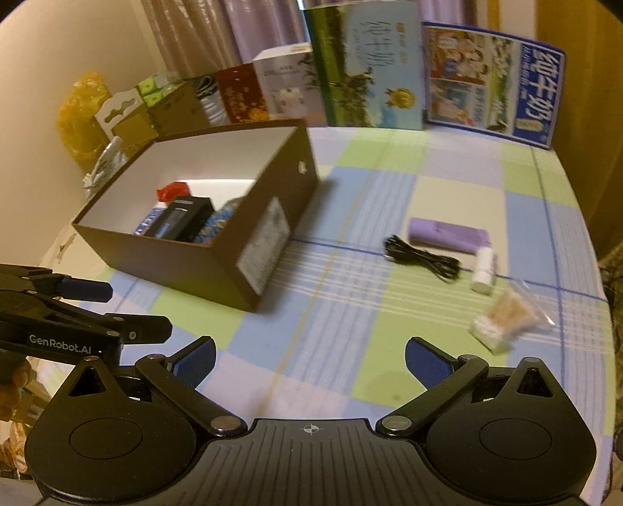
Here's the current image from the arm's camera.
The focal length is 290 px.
1. Which one's further back, pixel (356, 210) or pixel (154, 105)?
pixel (154, 105)
2. Which is further into the scene, pixel (282, 332) or pixel (521, 179)?
pixel (521, 179)
3. In this picture, how far from the camera is pixel (536, 119) (mm)?
381 mm
4. Distance of pixel (87, 330) from the lens (mm)?
106 mm
5. What distance is pixel (487, 418) from the camera at (mm)?
52 mm
6. Let me check the distance from pixel (87, 330) to pixel (487, 418). In mm, please.
157 mm
